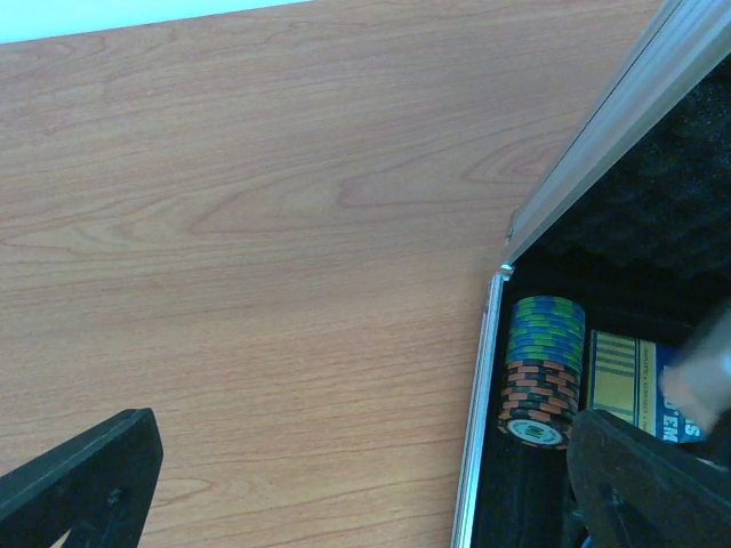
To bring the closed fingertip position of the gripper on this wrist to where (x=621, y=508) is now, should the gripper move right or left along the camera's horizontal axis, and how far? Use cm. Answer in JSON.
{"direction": "right", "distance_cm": 4.6}

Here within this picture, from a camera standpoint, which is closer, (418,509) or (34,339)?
(418,509)

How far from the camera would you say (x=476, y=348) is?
27.5cm

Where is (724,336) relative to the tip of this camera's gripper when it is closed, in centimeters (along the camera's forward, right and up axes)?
(1.3, 8.8, 2.0)

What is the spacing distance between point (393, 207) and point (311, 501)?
0.193 m

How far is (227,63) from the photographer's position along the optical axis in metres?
0.369

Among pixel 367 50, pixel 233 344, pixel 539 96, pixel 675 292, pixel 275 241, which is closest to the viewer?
pixel 675 292

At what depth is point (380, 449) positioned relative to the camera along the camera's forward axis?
0.843 ft

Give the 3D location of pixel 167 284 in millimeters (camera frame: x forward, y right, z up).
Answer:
(300, -131, -6)

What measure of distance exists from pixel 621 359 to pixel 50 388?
13.43 inches

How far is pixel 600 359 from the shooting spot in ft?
0.800

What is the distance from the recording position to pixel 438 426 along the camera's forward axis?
260mm

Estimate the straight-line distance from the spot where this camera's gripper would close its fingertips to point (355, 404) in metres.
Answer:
0.176

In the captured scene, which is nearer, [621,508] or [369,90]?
[621,508]

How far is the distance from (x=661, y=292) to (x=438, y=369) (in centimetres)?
13.1

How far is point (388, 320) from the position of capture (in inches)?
11.18

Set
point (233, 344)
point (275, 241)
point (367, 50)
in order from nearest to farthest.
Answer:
point (233, 344) < point (275, 241) < point (367, 50)

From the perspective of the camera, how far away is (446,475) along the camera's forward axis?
25.0 centimetres

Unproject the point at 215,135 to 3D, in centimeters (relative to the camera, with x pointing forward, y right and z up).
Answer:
(34.3, -11.2, 10.9)

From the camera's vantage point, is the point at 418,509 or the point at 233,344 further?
the point at 233,344

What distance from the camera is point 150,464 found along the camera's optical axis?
0.301ft

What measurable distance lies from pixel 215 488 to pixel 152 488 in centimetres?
18.3

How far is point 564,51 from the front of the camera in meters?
0.356

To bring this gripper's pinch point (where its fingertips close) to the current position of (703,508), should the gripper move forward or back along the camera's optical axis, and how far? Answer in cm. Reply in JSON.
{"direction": "back", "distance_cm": 3.7}

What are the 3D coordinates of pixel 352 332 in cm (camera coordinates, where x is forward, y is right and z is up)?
(28.2, -0.6, -3.5)

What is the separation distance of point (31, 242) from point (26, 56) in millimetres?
187

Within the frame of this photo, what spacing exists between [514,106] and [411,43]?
0.334 ft
